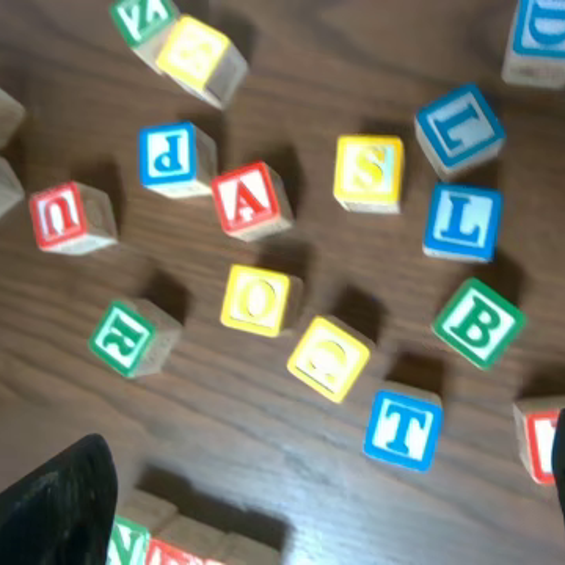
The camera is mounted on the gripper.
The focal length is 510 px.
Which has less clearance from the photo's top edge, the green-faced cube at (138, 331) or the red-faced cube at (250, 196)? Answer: the red-faced cube
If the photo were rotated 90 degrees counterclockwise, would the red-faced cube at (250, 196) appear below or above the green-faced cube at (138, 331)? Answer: above
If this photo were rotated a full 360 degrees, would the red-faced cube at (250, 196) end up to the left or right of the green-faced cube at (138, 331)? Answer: right
